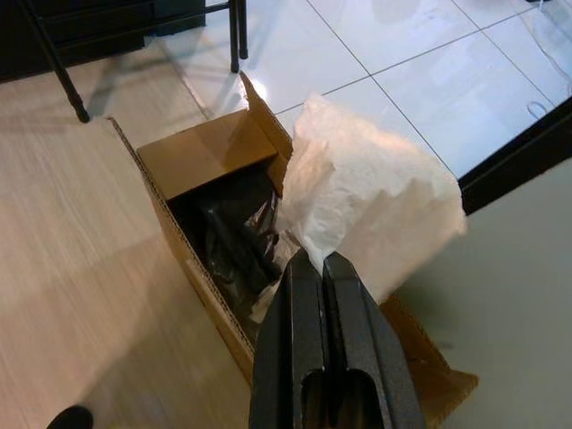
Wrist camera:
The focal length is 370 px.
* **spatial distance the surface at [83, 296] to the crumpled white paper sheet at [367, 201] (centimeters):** 73
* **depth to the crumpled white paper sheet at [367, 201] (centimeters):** 11
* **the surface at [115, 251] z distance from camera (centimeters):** 73
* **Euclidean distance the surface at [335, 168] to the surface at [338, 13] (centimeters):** 117
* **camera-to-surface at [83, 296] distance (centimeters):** 69
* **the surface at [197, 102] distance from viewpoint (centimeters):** 89
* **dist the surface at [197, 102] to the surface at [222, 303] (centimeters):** 67
